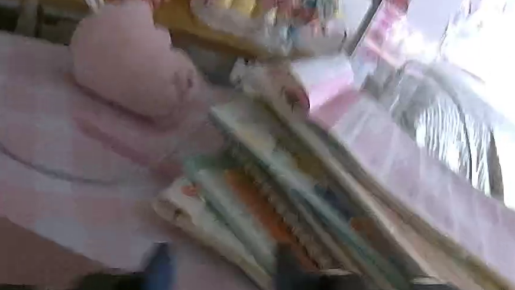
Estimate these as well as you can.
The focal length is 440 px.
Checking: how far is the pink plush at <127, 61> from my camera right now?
Maybe 32.0cm.
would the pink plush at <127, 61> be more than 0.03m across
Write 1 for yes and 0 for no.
1
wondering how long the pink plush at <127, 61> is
Estimated 10.2cm.
